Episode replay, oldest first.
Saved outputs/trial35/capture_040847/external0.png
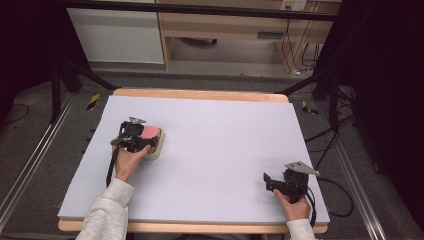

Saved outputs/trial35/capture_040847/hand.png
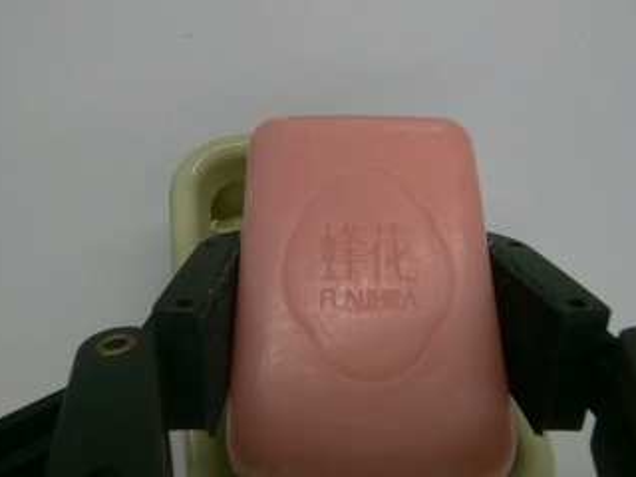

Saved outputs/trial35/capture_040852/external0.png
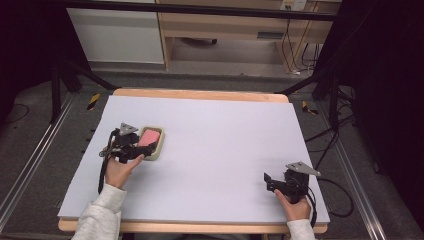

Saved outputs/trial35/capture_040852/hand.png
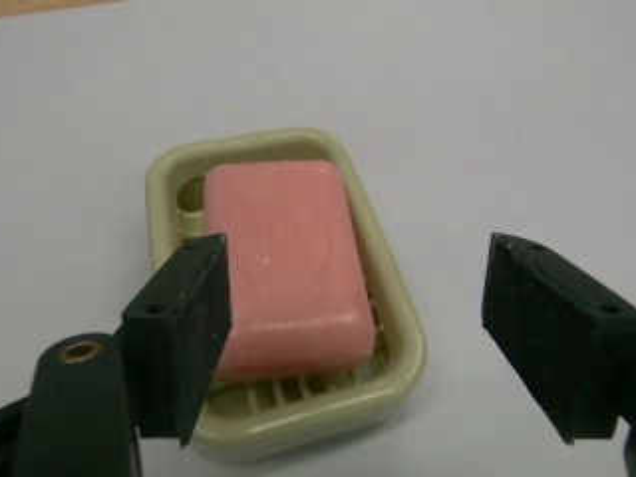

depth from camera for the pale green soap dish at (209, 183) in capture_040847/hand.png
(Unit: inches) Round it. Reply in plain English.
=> 5 in or so.
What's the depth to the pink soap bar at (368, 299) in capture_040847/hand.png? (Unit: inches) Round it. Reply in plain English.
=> That's 3 in.
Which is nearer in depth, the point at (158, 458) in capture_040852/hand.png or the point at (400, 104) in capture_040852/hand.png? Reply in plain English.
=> The nearer one is the point at (158, 458) in capture_040852/hand.png.
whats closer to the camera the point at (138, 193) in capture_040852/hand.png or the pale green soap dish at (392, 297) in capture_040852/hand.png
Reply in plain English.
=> The pale green soap dish at (392, 297) in capture_040852/hand.png, it seems.
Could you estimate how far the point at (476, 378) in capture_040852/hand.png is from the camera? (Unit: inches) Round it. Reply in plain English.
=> Roughly 7 in from the viewpoint.
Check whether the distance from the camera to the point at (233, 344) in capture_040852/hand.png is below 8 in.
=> Yes.
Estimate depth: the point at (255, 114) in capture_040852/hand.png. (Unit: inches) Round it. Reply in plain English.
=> Its depth is about 9 in.
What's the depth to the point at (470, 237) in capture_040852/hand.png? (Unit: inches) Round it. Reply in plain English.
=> About 8 in from the camera.
